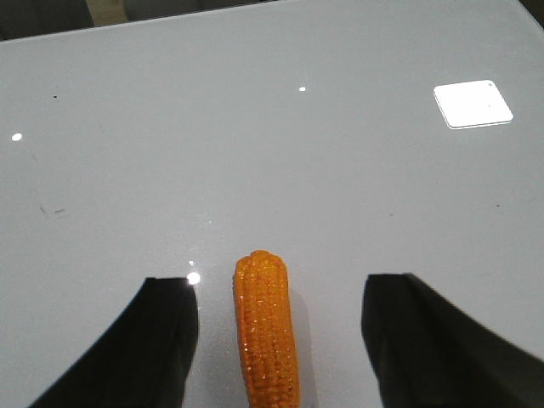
Query: The surface at 387,46 is how far from the camera?
Result: around 58.2 cm
Query: Along the viewing direction, how far away is the surface at 453,293?
Result: around 35.1 cm
Query: depth of the surface at 100,227
Result: around 43.5 cm
Query: How far off is the corn at pixel 266,331 from whoever took this picture?
Result: around 30.6 cm
